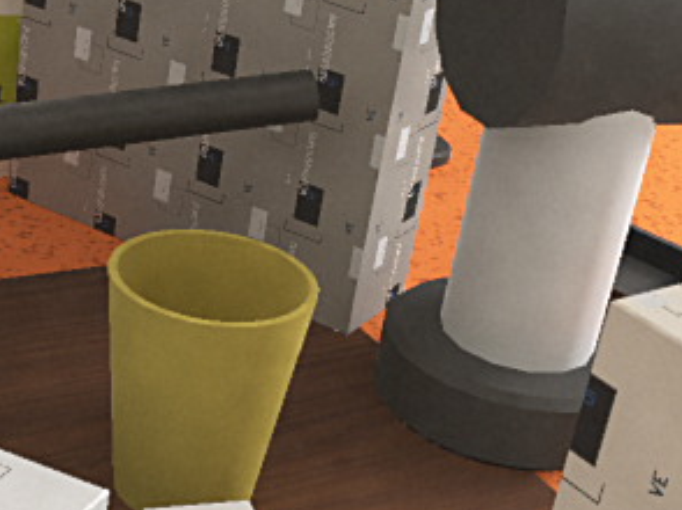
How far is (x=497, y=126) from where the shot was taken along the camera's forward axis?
1.846ft

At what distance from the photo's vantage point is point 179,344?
1.623 ft

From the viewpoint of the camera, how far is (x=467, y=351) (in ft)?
2.026

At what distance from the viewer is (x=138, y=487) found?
1.749ft

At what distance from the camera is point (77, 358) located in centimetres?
62.8

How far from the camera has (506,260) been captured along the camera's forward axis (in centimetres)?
59.5

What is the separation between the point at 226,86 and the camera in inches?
23.98

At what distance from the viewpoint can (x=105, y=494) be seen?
431mm

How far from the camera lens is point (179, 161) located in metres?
0.703

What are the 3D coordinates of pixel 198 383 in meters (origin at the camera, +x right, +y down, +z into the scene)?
(-0.048, 0.043, 0.502)
